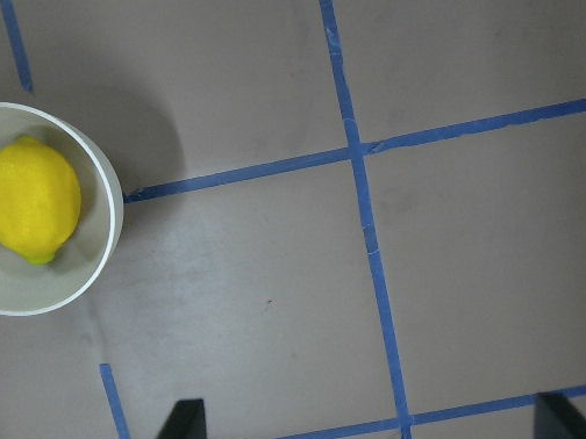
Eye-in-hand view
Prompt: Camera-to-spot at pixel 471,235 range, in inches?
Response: 17.0in

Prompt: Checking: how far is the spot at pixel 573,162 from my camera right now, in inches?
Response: 16.3in

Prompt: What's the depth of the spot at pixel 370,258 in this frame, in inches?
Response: 17.5in

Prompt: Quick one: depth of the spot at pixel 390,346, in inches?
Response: 18.0in

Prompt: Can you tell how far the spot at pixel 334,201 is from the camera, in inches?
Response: 17.2in

